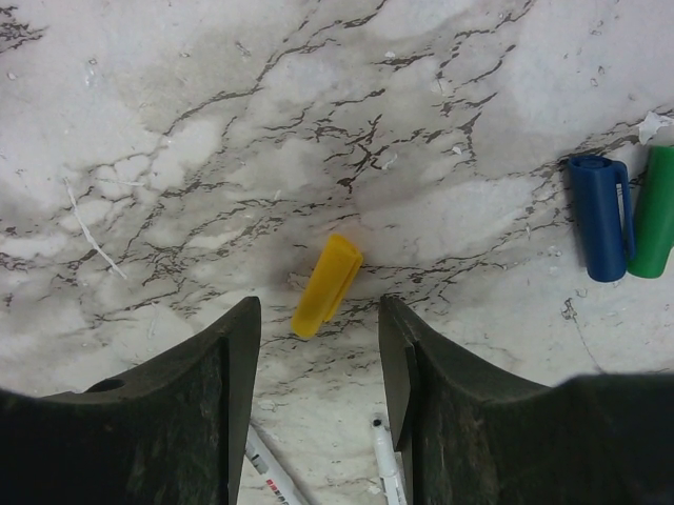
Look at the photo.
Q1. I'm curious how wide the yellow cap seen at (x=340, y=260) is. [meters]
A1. Approx. 0.014 m.

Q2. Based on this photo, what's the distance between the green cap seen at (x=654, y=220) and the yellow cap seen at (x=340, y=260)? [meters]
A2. Approx. 0.098 m.

